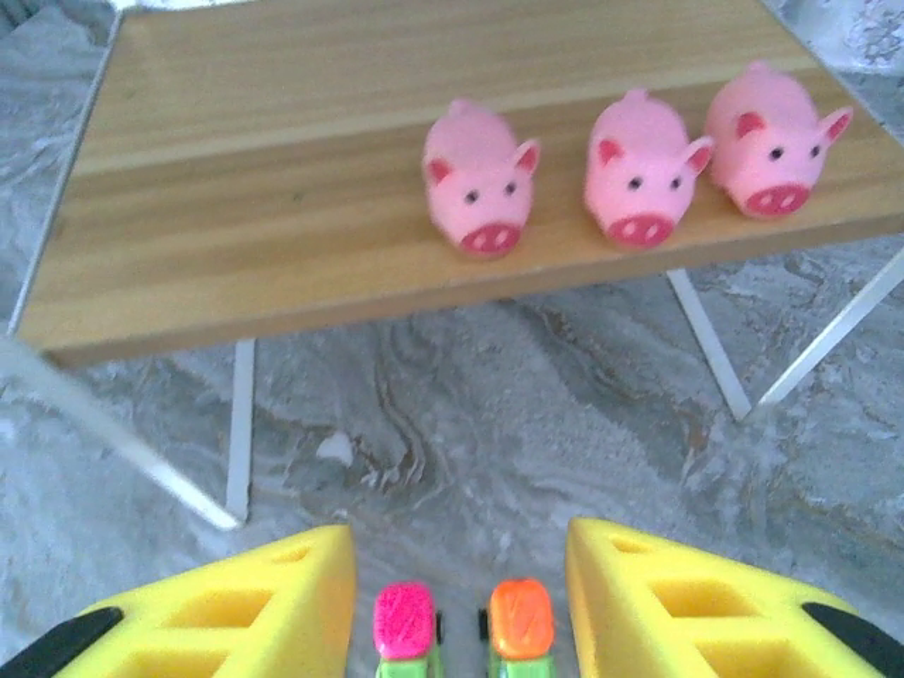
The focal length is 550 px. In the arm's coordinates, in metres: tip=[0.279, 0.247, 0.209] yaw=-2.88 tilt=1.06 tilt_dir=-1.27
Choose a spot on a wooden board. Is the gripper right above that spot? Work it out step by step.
Wooden board: at (243, 201)
Spot straight below the gripper: (490, 656)
Gap right in the picture ≈ -0.073 m
Gap up in the picture ≈ 0.123 m
Picture right, in the arm's axes = (cos(yaw), sin(yaw)) = (cos(-2.88), sin(-2.88)) = (-0.966, -0.259)
Picture up, in the arm's axes = (-sin(yaw), cos(yaw)) = (0.259, -0.966)
Move = gap right × picture right + gap up × picture up = -0.073 × (-0.966, -0.259) + 0.123 × (0.259, -0.966) = (0.102, -0.100) m
New position = tip + move = (0.279, 0.247) + (0.102, -0.100) = (0.381, 0.147) m
Length of the move = √(0.102² + (-0.100)²) = 0.143 m
Lined up (within 0.02 m)? 0.143 ≥ 0.02, so no
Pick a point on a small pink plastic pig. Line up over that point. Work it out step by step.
Small pink plastic pig: at (773, 140)
Spot straight below the gripper: (490, 656)
Gap right in the picture ≈ 0.092 m
Gap up in the picture ≈ 0.110 m
Picture right, in the arm's axes = (cos(yaw), sin(yaw)) = (cos(-2.88), sin(-2.88)) = (-0.966, -0.259)
Picture up, in the arm's axes = (-sin(yaw), cos(yaw)) = (0.259, -0.966)
Move = gap right × picture right + gap up × picture up = 0.092 × (-0.966, -0.259) + 0.110 × (0.259, -0.966) = (-0.060, -0.130) m
New position = tip + move = (0.279, 0.247) + (-0.060, -0.130) = (0.219, 0.117) m
Length of the move = √((-0.060)² + (-0.130)²) = 0.143 m
Lined up before moving (within 0.02 m)? 0.143 ≥ 0.02, so no
